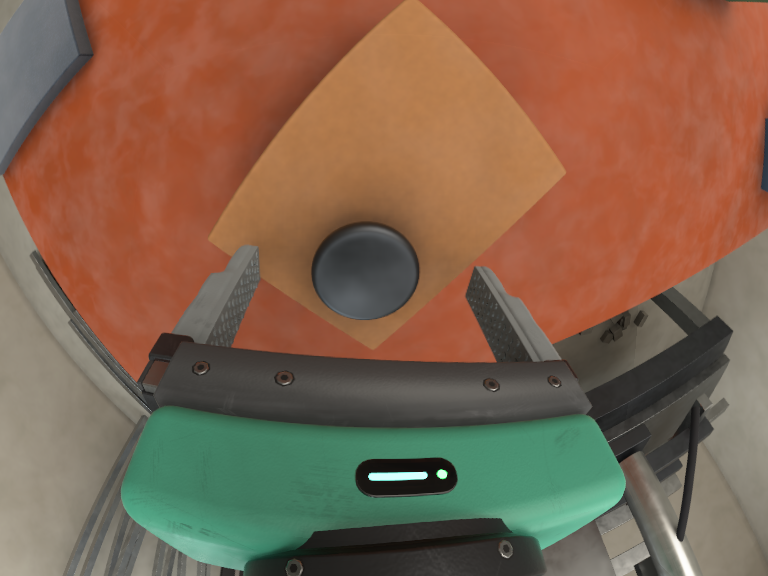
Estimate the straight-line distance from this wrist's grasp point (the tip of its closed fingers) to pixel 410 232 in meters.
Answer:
0.033

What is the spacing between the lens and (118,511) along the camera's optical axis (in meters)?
1.315

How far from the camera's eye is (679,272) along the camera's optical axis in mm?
336

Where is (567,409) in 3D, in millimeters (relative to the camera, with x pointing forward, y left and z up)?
(71, -48, -32)

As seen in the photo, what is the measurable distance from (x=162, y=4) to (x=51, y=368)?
96.10 inches

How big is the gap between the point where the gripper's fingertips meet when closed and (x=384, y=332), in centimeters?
5.9

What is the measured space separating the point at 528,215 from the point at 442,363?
0.249m

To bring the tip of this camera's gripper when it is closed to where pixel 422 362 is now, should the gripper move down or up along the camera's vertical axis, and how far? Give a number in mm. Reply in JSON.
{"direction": "down", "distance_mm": 27}

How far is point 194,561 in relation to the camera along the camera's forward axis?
1658mm

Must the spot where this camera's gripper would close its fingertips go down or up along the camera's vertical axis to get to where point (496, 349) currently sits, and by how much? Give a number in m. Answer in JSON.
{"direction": "down", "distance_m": 0.035}

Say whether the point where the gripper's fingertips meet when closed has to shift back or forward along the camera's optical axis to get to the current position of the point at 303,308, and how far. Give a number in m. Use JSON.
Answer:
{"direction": "forward", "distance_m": 0.150}

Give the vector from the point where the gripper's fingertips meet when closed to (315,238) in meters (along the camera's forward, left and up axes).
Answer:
(0.007, 0.029, 0.019)

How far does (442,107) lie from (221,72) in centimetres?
18.4

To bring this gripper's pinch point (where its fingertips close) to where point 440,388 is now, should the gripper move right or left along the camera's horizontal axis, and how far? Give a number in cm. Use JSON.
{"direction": "right", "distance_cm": 2.2}

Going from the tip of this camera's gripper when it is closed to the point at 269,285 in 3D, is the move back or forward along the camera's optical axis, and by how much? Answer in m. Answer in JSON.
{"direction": "forward", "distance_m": 0.133}

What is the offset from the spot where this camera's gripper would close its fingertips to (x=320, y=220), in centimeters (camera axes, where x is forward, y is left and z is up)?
(0.2, 2.5, 2.7)

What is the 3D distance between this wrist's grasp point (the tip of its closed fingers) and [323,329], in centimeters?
18.1

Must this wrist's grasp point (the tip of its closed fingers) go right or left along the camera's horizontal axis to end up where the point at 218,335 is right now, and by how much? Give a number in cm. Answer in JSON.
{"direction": "left", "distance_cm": 5.0}

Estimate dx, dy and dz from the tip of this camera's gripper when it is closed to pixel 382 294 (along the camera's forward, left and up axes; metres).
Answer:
(0.003, -0.008, -0.012)

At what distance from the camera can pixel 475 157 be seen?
0.505 ft
